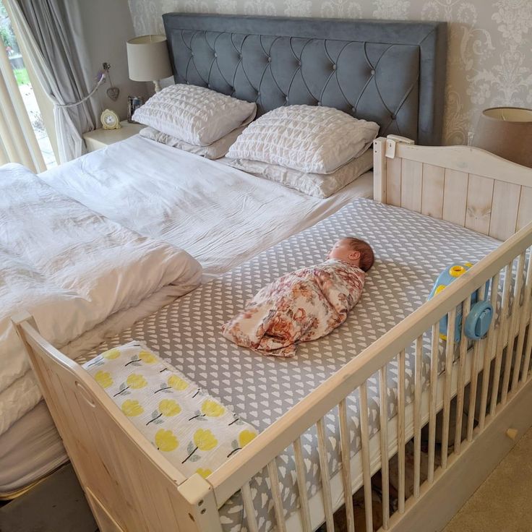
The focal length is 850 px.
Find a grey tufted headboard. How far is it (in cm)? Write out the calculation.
Pixel: (319, 65)
Opposite edges: (169, 43), (444, 82)
Span in pixels = sqrt((444 - 169)^2 + (82 - 43)^2) = 278 px
True span ≈ 128.8 cm
Distance from the camera = focal length * true span / span in pixels = 850 * 128.8 / 278 = 393.8 cm
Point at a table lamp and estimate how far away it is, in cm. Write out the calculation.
Pixel: (149, 59)
Opposite edges: (142, 35), (157, 92)
Span in pixels = sqrt((157 - 142)^2 + (92 - 35)^2) = 59 px
True span ≈ 33.4 cm
Distance from the camera = focal length * true span / span in pixels = 850 * 33.4 / 59 = 481.2 cm
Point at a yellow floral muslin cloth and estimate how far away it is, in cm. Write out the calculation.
Pixel: (170, 408)
Opposite edges: (99, 355), (232, 455)
Span in pixels = sqrt((232 - 99)^2 + (455 - 355)^2) = 166 px
True span ≈ 52.0 cm
Distance from the camera = focal length * true span / span in pixels = 850 * 52.0 / 166 = 266.3 cm
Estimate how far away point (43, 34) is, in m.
4.797
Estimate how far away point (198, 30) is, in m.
4.601
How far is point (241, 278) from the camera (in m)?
3.265
